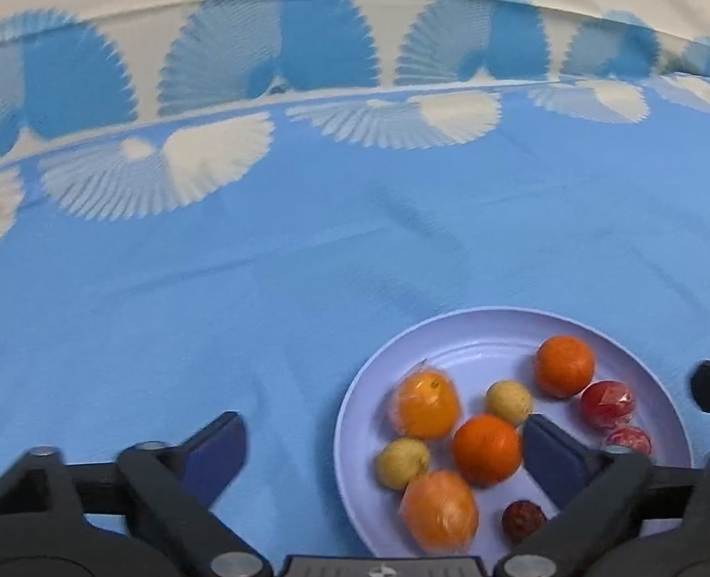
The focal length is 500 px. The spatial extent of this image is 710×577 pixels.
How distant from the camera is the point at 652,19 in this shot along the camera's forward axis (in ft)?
2.356

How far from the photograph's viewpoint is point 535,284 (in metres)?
0.363

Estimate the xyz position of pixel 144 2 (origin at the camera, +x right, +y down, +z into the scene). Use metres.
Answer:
(-0.237, -0.315, 0.449)

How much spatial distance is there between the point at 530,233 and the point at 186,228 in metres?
0.301

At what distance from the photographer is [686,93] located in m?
0.734

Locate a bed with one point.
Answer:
[333, 253]

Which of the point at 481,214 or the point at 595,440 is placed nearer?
the point at 595,440

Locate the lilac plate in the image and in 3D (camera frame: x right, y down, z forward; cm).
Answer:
(491,346), at (8.6, 3.7, 30.8)

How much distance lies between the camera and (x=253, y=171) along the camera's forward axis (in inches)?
19.18

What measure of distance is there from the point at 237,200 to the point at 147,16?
25.1 cm

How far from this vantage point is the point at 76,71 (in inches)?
17.77

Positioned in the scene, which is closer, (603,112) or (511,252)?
(511,252)

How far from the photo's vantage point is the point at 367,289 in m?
0.363

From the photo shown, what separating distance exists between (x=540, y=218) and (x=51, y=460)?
0.424 meters

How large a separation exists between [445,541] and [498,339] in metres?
0.143

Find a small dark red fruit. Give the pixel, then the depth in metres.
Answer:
(522, 521), 0.213 metres

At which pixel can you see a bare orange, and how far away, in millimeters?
[486, 450], 231 millimeters

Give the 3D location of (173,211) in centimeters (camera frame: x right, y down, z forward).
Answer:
(-17.1, -7.3, 44.4)

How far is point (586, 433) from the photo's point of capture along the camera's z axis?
0.858 ft

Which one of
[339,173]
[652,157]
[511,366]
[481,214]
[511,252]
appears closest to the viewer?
[511,366]

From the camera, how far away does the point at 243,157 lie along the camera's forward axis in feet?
1.662
